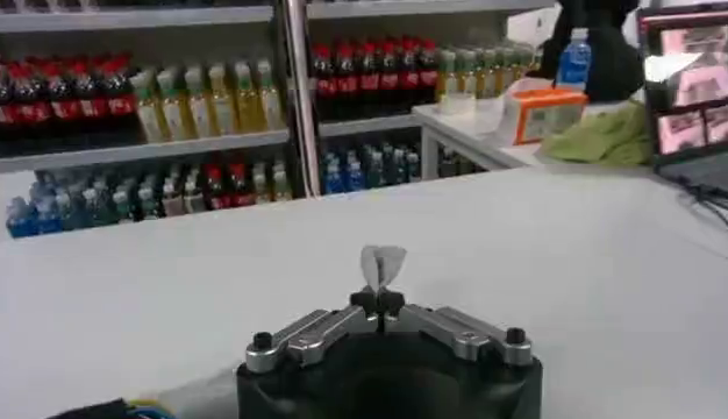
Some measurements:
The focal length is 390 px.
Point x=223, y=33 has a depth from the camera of 1.42 metres.
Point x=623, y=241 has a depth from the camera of 0.43 metres.
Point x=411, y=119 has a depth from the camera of 1.33 metres.
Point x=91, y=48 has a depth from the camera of 1.32 metres.
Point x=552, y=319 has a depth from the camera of 0.32 metres.
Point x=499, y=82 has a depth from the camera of 1.39 metres.
